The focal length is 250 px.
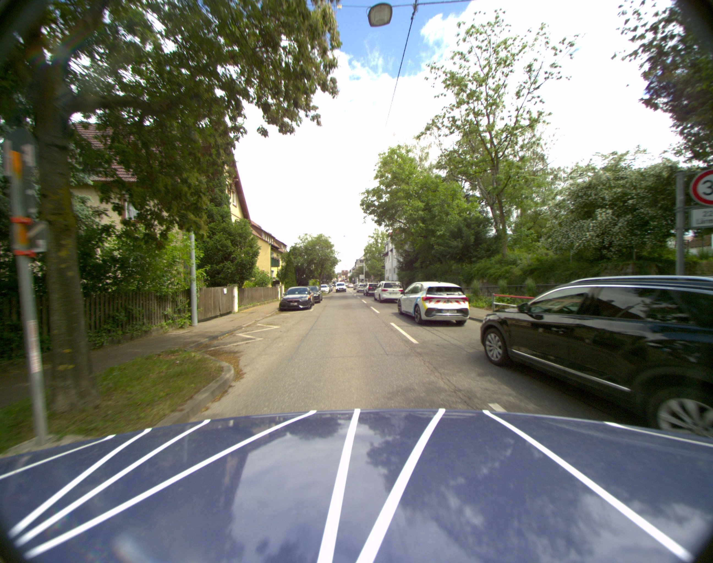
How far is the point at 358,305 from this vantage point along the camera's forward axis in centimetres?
1626

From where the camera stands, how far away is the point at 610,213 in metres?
9.38

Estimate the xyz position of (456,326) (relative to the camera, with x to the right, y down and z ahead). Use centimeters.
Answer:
(356, 152, 907)

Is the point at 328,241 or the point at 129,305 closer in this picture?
the point at 129,305

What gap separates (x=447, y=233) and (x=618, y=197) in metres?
12.0

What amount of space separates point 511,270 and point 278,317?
45.7 feet

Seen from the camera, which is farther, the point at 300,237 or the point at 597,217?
the point at 300,237

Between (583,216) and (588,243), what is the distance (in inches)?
52.2

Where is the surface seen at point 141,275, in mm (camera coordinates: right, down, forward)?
(-6292, -261, 7284)

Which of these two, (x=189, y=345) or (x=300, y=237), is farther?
(x=300, y=237)

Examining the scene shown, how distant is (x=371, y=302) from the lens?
1964 centimetres

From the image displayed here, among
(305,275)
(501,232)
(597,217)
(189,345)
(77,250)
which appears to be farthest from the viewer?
(305,275)

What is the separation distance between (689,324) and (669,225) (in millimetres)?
11163

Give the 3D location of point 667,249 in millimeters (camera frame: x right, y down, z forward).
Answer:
(13737, -1530, 11106)

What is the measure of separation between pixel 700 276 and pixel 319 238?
29.7 metres

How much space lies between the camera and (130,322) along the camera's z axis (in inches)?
267

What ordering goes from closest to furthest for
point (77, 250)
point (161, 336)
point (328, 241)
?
point (77, 250) < point (161, 336) < point (328, 241)

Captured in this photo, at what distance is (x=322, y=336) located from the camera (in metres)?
7.72

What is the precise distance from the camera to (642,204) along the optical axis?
9.14 metres

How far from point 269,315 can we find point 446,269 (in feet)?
55.6

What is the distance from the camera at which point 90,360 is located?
5519 millimetres

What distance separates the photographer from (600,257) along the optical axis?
1099 cm

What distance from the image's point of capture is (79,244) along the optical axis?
5.07 metres
